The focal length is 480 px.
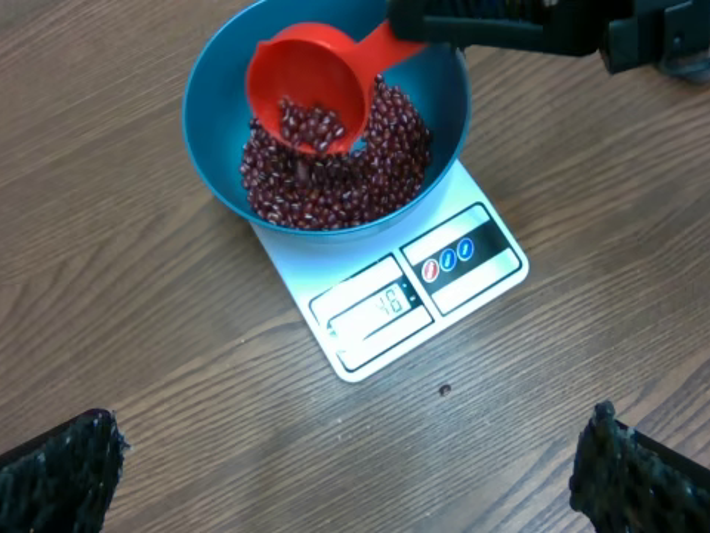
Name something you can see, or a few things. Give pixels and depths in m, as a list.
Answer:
- scale (305, 277): 0.330 m
- beans (376, 176): 0.315 m
- bowl (213, 91): 0.301 m
- table (56, 296): 0.359 m

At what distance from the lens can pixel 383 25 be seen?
20.8cm

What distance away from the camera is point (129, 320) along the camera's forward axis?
1.151ft

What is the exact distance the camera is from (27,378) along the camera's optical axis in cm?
34.2

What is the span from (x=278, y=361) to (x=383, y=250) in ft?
0.349

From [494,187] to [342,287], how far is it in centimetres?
14.2

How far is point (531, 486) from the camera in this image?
0.304m

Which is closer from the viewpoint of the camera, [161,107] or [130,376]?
[130,376]

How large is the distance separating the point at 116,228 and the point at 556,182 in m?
0.341

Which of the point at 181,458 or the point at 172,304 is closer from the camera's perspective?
the point at 181,458

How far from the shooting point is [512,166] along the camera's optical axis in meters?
0.369

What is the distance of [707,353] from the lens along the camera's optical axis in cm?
32.1

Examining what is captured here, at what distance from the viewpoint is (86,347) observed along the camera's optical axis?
13.64 inches

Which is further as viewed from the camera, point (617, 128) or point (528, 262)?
point (617, 128)

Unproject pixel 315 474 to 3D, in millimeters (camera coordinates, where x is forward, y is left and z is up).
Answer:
(313, 26, -136)

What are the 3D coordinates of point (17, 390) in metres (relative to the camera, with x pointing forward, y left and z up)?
(0.340, 0.242, -0.088)

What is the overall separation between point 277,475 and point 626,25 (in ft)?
0.989

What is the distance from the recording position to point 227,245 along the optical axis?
0.364 metres
